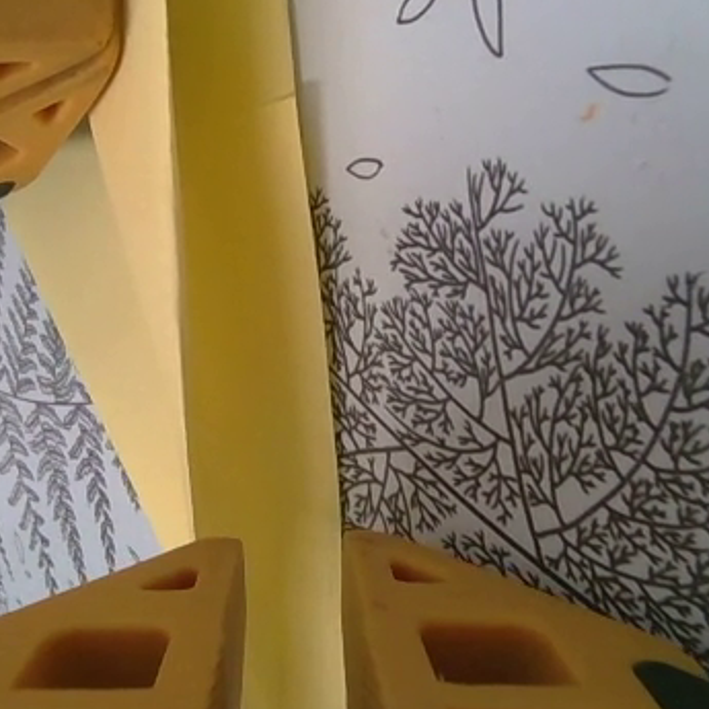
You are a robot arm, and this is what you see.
* **hand lateral shift for the yellow paper near column 161, row 231:** 17 mm left
* **the yellow paper near column 161, row 231 vertical alignment error from the tool axis, hand camera:** 31 mm up
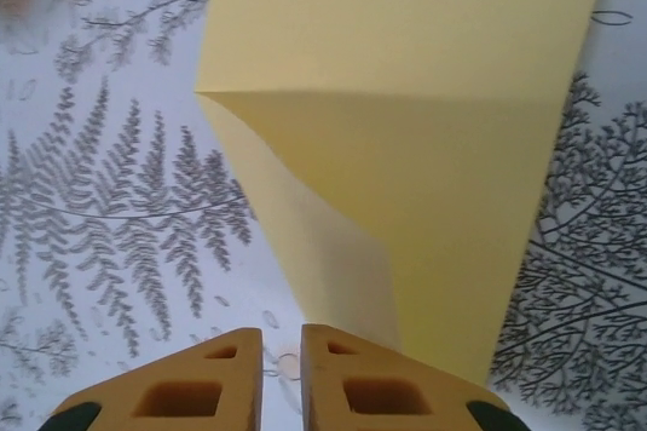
* **hand lateral shift for the yellow paper near column 394, row 33:** 27 mm right
* **the yellow paper near column 394, row 33 vertical alignment error from the tool axis, hand camera:** 53 mm up
